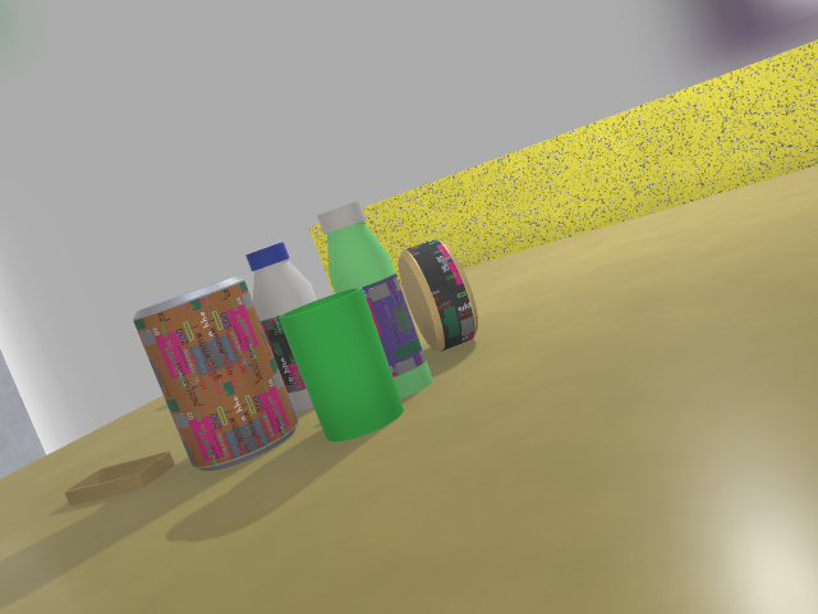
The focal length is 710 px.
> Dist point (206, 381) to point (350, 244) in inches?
4.8
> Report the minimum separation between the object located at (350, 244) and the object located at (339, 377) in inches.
0.3
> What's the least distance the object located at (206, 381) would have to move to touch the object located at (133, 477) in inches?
1.0
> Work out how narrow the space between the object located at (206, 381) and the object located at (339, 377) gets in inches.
1.2
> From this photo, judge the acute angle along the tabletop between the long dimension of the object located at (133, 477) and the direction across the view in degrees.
18
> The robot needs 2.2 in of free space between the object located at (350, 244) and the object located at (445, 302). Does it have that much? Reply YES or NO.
NO
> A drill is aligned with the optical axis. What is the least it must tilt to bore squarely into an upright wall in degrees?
7
